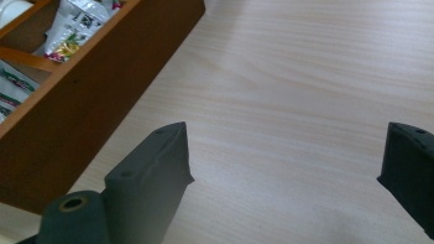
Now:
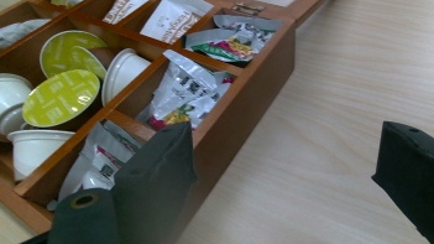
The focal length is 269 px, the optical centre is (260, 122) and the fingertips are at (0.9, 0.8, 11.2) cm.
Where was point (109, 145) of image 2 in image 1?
out of view
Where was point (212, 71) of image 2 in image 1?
[101, 1]
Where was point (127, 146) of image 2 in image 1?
[17, 83]
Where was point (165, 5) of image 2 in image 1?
out of view
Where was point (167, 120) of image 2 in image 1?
[56, 51]
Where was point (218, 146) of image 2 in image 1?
[113, 72]
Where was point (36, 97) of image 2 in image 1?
out of view
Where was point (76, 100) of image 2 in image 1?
out of view
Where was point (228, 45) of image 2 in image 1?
out of view
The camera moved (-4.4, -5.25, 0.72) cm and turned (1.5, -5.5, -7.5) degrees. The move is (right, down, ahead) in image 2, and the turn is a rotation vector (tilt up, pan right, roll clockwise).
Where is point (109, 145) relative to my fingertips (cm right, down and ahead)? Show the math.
Match in image 1: out of view, so can't triangulate
Estimated depth ≈ 15.9 cm
Right of the camera = (x - centre x) · depth / focal length = (109 - 260) · 15.9 / 269 = -8.9 cm
Down from the camera = (y - centre y) · depth / focal length = (145 - 122) · 15.9 / 269 = 1.4 cm
From the fingertips = (right, down, depth) - fingertips = (-8.9, 1.4, 15.9) - (0.9, 0.8, 11.2) = (-9.8, 0.6, 4.7) cm
Would closing now pinch that exact spot? no
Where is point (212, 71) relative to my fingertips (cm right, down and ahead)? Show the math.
Match in image 1: (101, 1)
Lens distortion: small
Corrected for the turn = (101, 1) rotated by (-1.5, 5.5, 7.5) degrees = (151, -2)
Disparity in y = -2 - 71 = -73 px
Pixels from centre = -2 - 122 = -124 px
Depth = (focal length · move down - pixels from centre · move ahead) / disparity = (269 · (-5.25) - (-124) · 0.72) / (-73) = (-1412.25 - (-89.28)) / (-73) = -1322.97 / (-73) = 18.1 cm
Right of the camera = (x - centre x) · depth / focal length = (212 - 260) · 18.1 / 269 = -3.2 cm
Down from the camera = (y - centre y) · depth / focal length = (71 - 122) · 18.1 / 269 = -3.4 cm
From the fingertips = (right, down, depth) - fingertips = (-3.2, -3.4, 18.1) - (0.9, 0.8, 11.2) = (-4.1, -4.2, 6.9) cm
Would closing now pinch that exact spot? no
